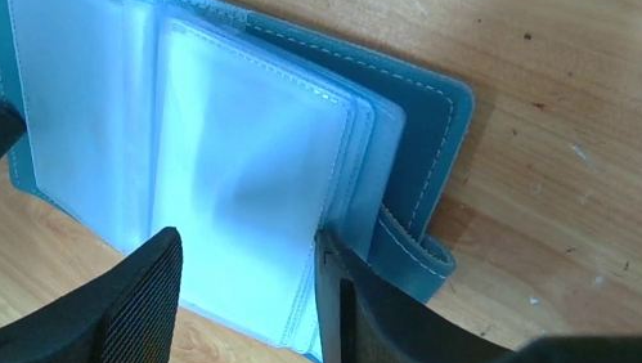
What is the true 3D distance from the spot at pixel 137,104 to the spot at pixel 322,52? 5.9 cm
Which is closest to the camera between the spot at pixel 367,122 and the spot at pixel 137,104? The spot at pixel 367,122
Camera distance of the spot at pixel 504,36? 11.8 cm
